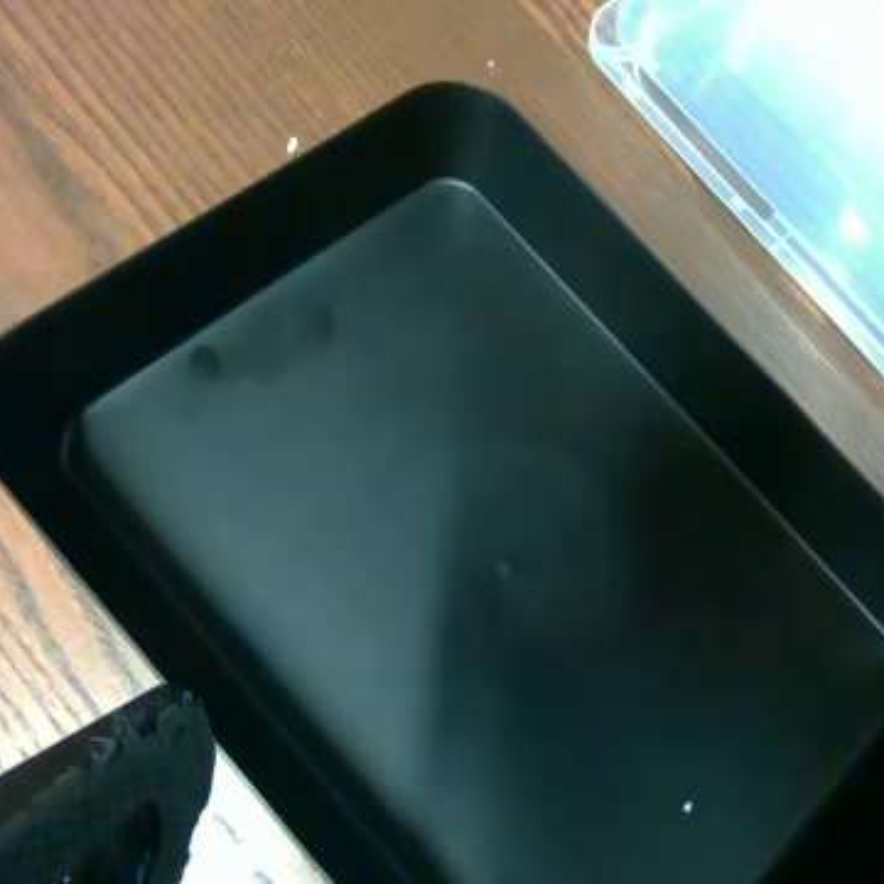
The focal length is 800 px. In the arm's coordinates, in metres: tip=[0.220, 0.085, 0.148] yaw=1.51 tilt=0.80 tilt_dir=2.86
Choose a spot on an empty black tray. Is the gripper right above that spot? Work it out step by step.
Empty black tray: at (492, 492)
Going straight down, the gripper lands at: (430, 711)
Error right in the image ≈ 0.016 m
Error up in the image ≈ 0.068 m
Image right, in the arm's axes = (cos(yaw), sin(yaw)) = (cos(1.51), sin(1.51)) = (0.061, 0.998)
Image up, in the arm's axes = (-sin(yaw), cos(yaw)) = (-0.998, 0.061)
Move = error right × image right + error up × image up = 0.016 × (0.061, 0.998) + 0.068 × (-0.998, 0.061) = (-0.067, 0.020) m
New position = tip + move = (0.220, 0.085) + (-0.067, 0.020) = (0.153, 0.105) m
Length of the move = √((-0.067)² + 0.020²) = 0.070 m
Lined up (within 0.02 m)? 0.070 ≥ 0.02, so no
